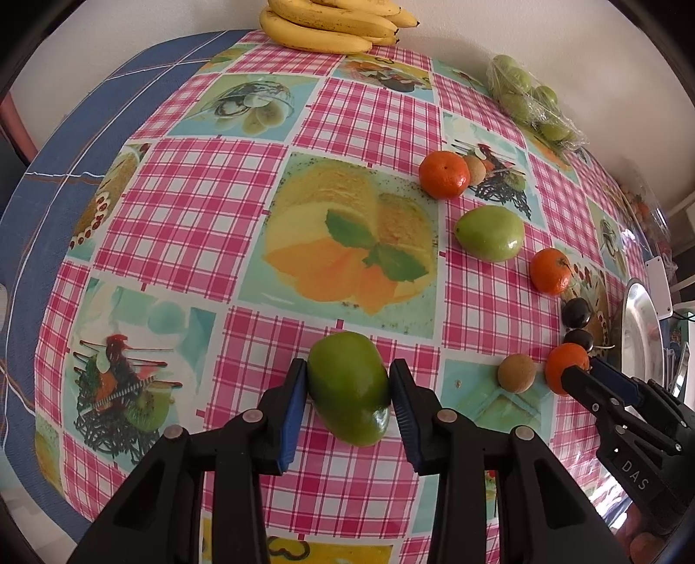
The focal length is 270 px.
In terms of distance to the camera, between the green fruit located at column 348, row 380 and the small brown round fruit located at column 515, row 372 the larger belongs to the small brown round fruit.
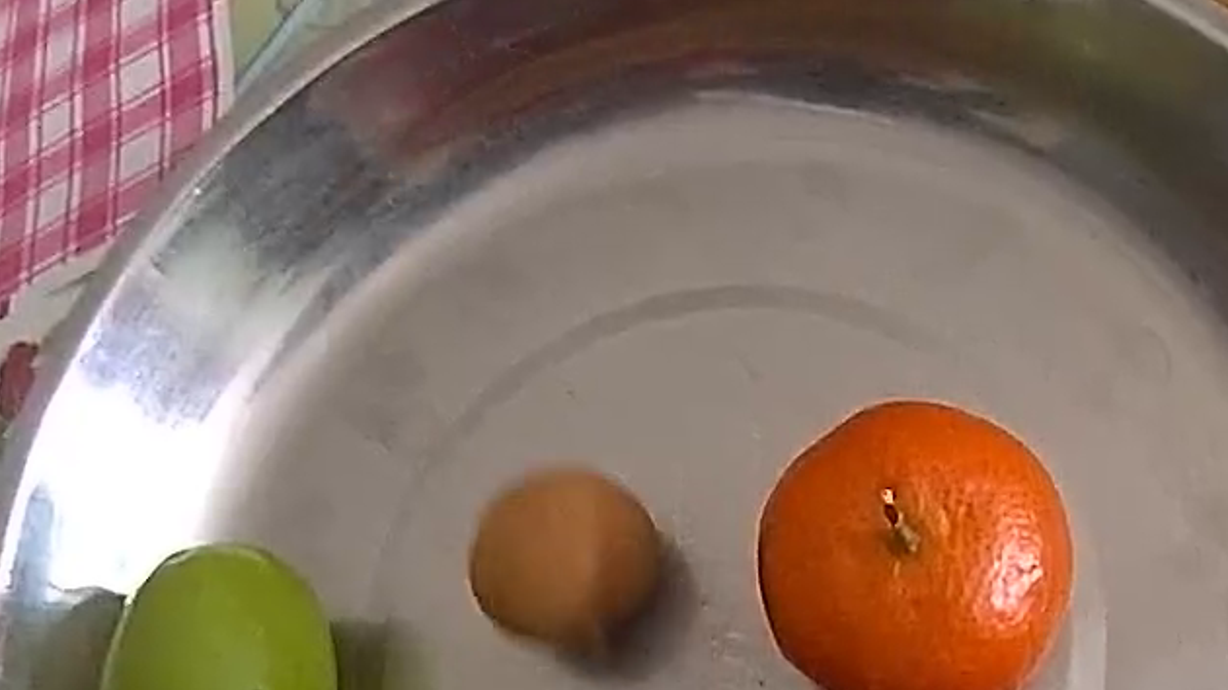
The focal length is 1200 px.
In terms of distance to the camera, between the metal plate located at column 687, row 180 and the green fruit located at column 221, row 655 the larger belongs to the metal plate.
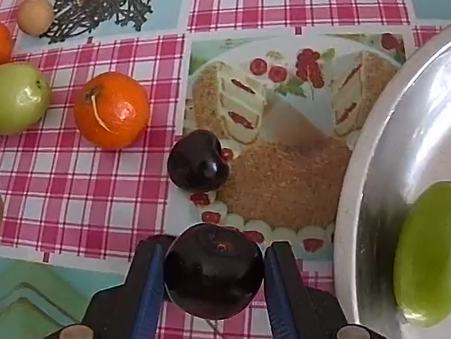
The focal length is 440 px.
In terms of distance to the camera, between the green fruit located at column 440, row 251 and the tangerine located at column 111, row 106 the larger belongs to the tangerine.
